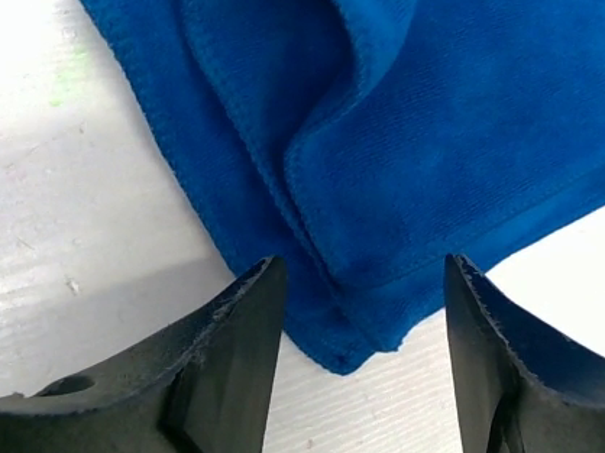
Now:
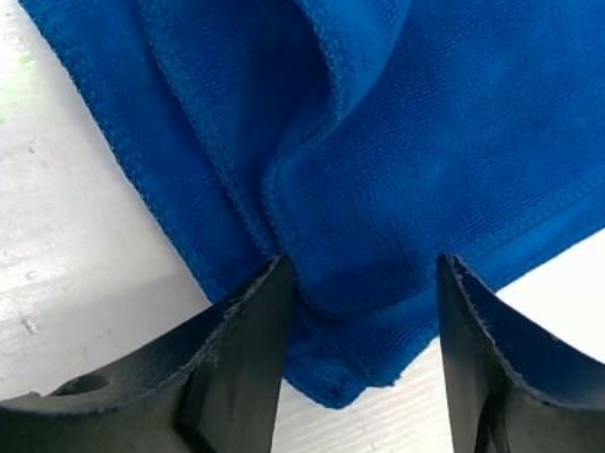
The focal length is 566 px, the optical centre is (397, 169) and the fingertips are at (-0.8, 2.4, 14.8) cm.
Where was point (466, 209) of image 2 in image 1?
[462, 194]
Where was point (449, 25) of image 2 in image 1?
[447, 29]
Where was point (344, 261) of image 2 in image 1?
[355, 236]
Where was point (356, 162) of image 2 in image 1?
[365, 149]
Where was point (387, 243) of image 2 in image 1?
[391, 222]
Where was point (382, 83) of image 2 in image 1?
[387, 78]
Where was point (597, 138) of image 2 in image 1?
[578, 134]
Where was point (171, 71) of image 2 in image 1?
[204, 60]
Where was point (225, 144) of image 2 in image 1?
[252, 123]
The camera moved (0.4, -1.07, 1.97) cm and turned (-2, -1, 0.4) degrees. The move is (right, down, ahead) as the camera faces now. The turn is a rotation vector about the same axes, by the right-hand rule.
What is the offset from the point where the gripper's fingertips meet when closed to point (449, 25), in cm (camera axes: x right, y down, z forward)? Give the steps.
In image 1: (447, 29)
Lens distortion: small
Without the rotation = (447, 29) rotated by (2, 1, -0.4) degrees = (456, 7)
Parallax in y = 7 - 25 = -18 px
Pixels from centre = 7 - 169 = -162 px
Depth = (focal length * move down - pixels from centre * move ahead) / parallax = (566 * (-1.07) - (-162) * 1.97) / (-18) = (-605.62 - (-319.14)) / (-18) = -286.48 / (-18) = 15.9 cm
Right of the camera = (x - centre x) * depth / focal length = (449 - 397) * 15.9 / 566 = 1.5 cm
Down from the camera = (y - centre y) * depth / focal length = (25 - 169) * 15.9 / 566 = -4.0 cm
From the fingertips = (right, down, depth) - fingertips = (1.5, -4.0, 15.9) - (-0.8, 2.4, 14.8) = (2.3, -6.4, 1.1) cm
Is that point where the fingertips would close? no
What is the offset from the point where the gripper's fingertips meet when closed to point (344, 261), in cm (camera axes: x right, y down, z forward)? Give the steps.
In image 1: (355, 236)
Lens distortion: small
Without the rotation = (355, 236) rotated by (2, 1, -0.4) degrees = (365, 216)
Parallax in y = 216 - 261 = -45 px
Pixels from centre = 216 - 169 = 47 px
Depth = (focal length * move down - pixels from centre * move ahead) / parallax = (566 * (-1.07) - 47 * 1.97) / (-45) = (-605.62 - 92.59) / (-45) = -698.21 / (-45) = 15.5 cm
Right of the camera = (x - centre x) * depth / focal length = (344 - 397) * 15.5 / 566 = -1.5 cm
Down from the camera = (y - centre y) * depth / focal length = (261 - 169) * 15.5 / 566 = 2.5 cm
From the fingertips = (right, down, depth) - fingertips = (-1.5, 2.5, 15.5) - (-0.8, 2.4, 14.8) = (-0.7, 0.1, 0.7) cm
Is that point where the fingertips would close? yes
